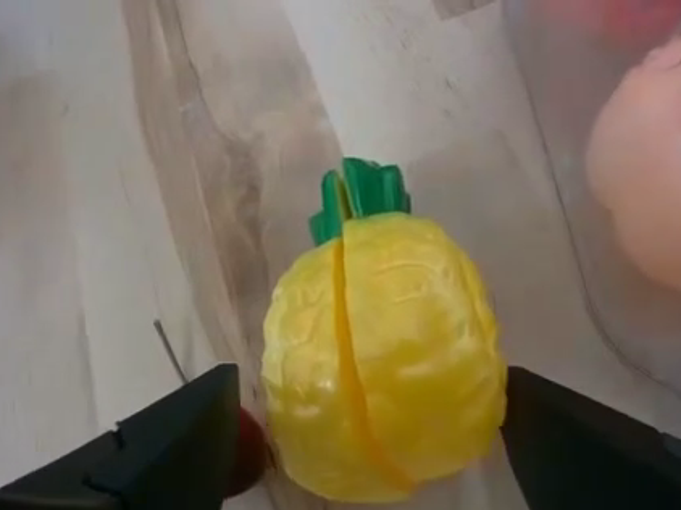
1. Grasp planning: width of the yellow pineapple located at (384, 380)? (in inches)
1.7
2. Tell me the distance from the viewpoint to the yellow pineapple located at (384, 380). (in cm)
8.8
